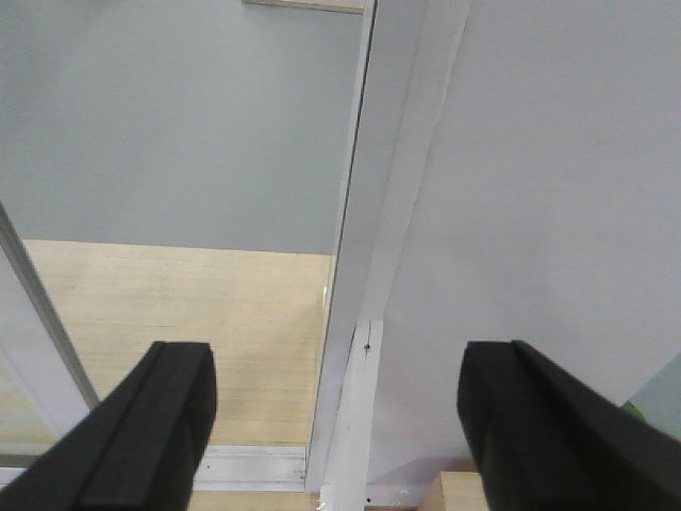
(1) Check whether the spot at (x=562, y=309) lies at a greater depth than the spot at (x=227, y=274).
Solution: no
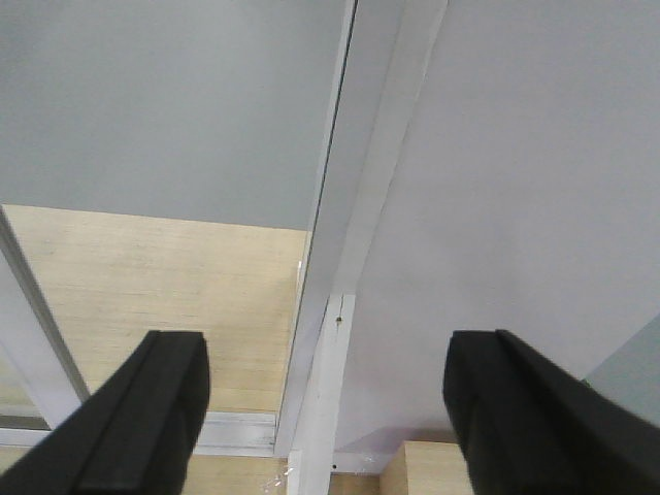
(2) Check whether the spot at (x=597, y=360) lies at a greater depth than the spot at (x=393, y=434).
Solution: no
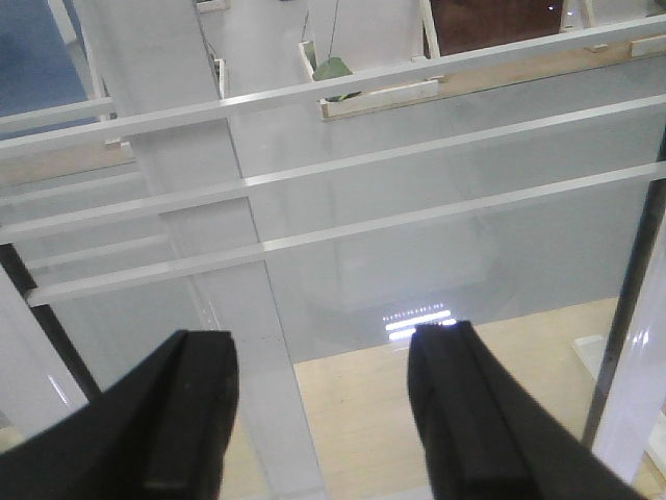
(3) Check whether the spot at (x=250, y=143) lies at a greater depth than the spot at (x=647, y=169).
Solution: no
